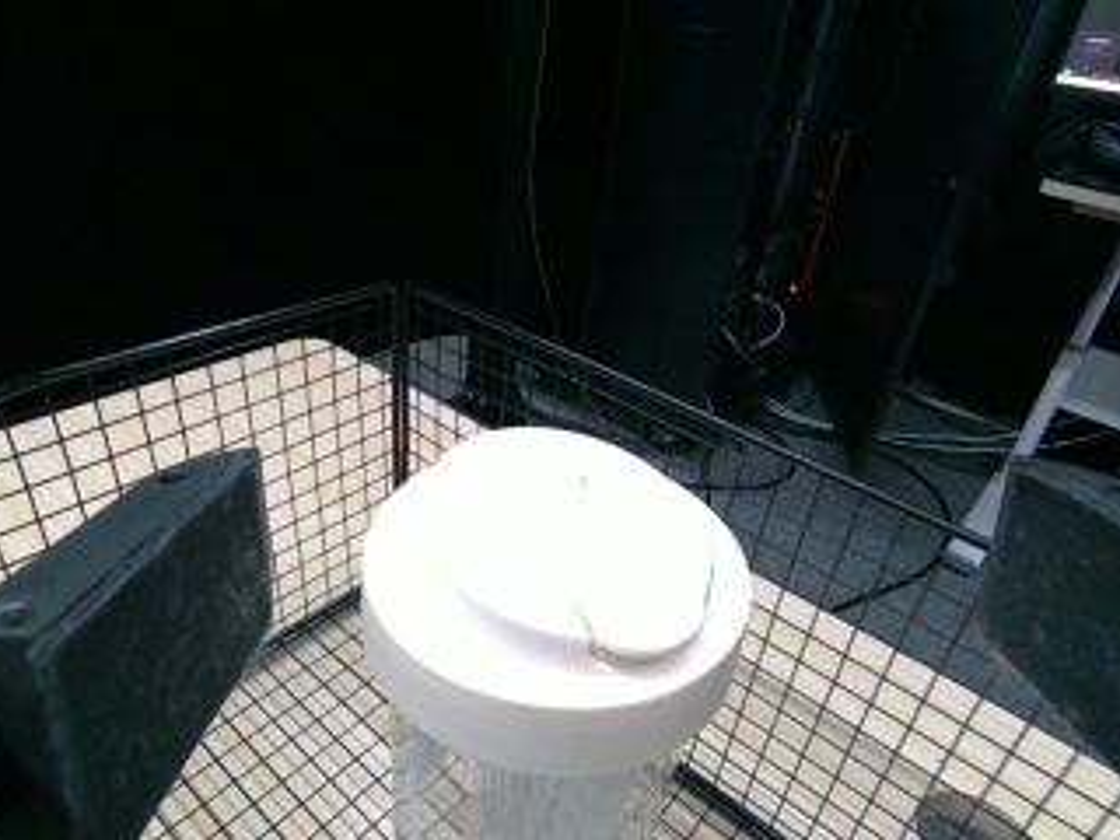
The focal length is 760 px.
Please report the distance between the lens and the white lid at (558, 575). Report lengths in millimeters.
145 millimeters
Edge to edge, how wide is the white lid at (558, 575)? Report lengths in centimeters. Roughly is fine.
8 centimeters
